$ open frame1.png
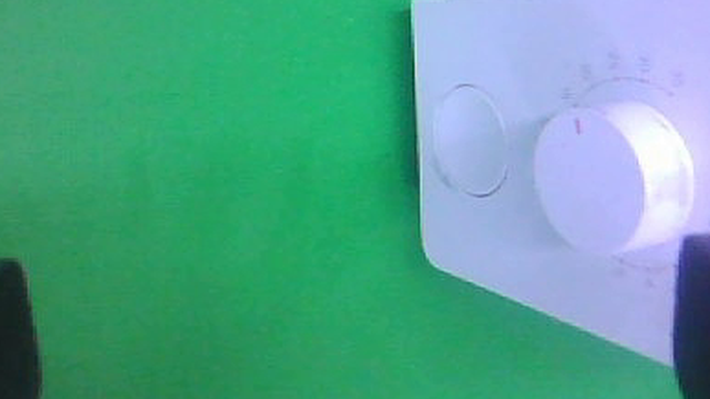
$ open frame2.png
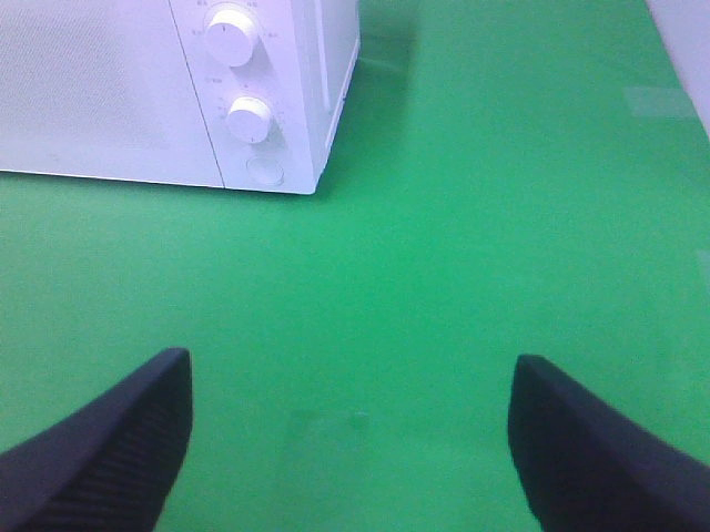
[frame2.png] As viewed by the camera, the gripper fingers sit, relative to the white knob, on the right.
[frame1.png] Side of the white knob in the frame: right.
